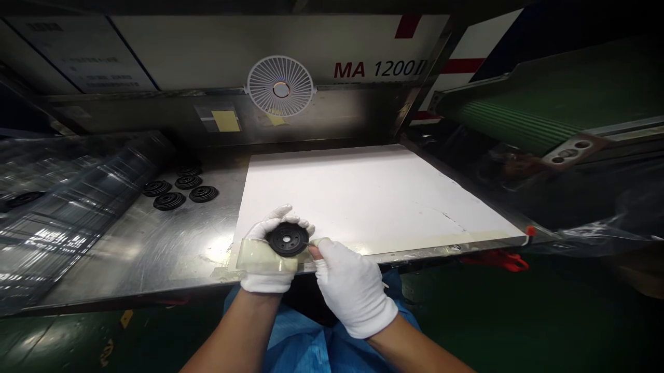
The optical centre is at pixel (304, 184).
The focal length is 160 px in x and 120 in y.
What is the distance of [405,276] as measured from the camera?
86.7 centimetres

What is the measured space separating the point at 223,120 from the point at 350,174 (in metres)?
0.467

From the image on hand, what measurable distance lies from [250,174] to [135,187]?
281 mm

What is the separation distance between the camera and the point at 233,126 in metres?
0.545

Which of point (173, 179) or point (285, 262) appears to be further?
point (173, 179)

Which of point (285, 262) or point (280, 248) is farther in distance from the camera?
point (280, 248)

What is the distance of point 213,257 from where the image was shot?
0.957 feet

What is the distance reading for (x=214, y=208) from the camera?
15.10 inches

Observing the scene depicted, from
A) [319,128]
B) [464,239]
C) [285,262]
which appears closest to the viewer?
[285,262]

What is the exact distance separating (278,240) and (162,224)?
11.23 inches

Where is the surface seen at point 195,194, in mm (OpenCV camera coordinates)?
(-268, 34, 402)

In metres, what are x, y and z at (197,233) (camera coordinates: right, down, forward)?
(-0.218, 0.133, 0.333)

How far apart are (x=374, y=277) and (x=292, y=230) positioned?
13.5 cm

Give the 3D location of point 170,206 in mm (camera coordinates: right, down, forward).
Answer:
(-313, 71, 381)

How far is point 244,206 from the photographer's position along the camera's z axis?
1.258 ft

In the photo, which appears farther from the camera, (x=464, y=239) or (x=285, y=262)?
(x=464, y=239)

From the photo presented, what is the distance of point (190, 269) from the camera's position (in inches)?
10.94

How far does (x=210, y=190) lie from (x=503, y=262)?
70.6 cm

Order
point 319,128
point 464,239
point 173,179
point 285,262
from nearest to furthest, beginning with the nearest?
1. point 285,262
2. point 464,239
3. point 173,179
4. point 319,128

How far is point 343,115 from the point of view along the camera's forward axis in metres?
0.606

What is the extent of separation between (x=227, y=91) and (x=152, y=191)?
431 millimetres

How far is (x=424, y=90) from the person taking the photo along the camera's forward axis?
51.1 centimetres

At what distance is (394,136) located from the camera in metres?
0.673
